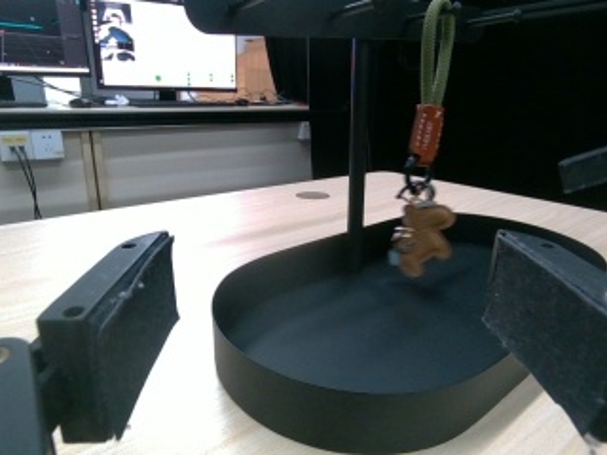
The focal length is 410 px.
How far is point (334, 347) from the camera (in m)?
0.230
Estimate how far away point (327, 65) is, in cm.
154.7
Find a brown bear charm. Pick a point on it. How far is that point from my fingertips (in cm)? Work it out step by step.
Where the fingertips would meet: pixel (325, 255), depth ≈ 11.4 cm
Brown bear charm: pixel (420, 241), depth ≈ 29.3 cm
Forward = object depth − fingertip depth = 29.3 − 11.4 = 17.9 cm
Right of the fingertips ≈ 8.3 cm
Down from the fingertips ≈ 0.2 cm
Total distance = √(forward² + right² + down²) = √(17.9² + 8.3² + 0.2²) = 19.7 cm
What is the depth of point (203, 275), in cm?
32.7
